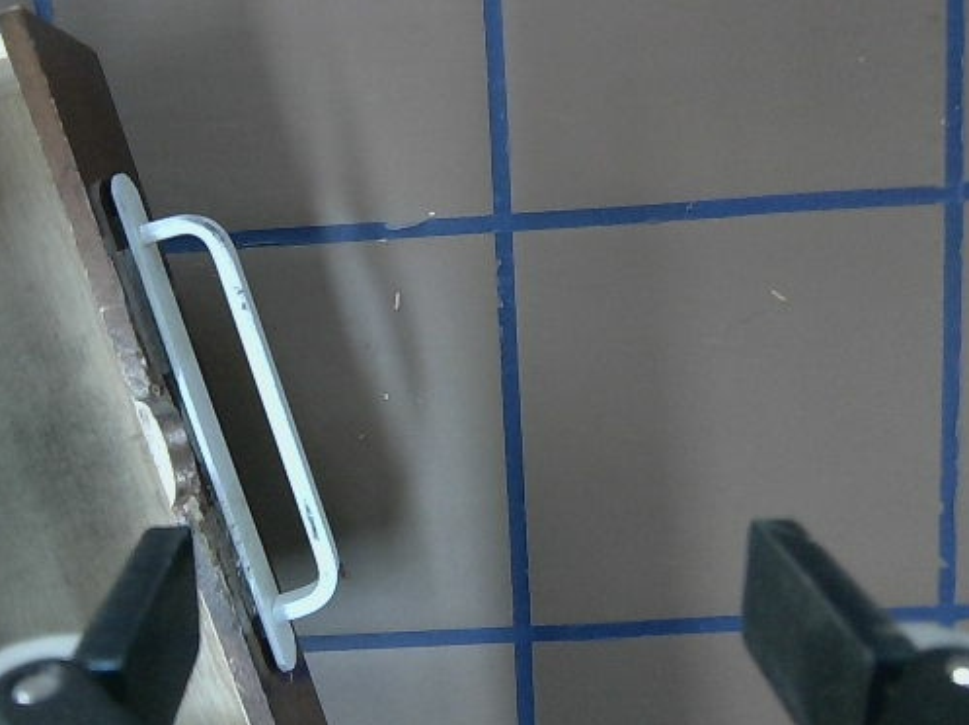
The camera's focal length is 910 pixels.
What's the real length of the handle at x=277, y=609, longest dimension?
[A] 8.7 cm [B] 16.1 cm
[B] 16.1 cm
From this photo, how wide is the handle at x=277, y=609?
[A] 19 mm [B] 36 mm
[B] 36 mm
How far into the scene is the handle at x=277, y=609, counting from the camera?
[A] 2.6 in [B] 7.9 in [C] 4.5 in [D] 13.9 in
[D] 13.9 in
